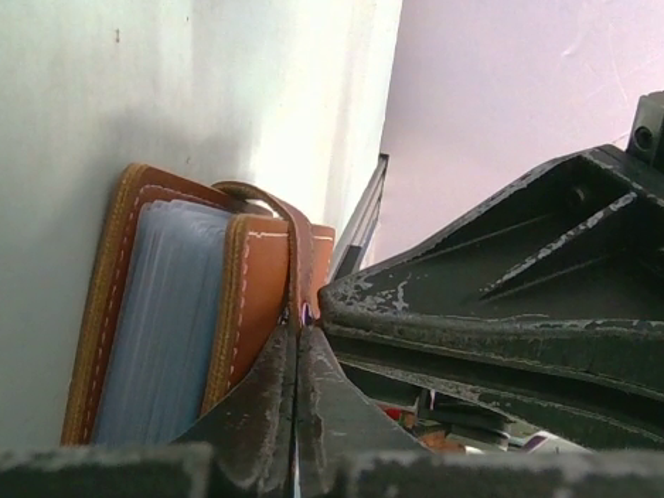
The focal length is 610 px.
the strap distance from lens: 142 mm.
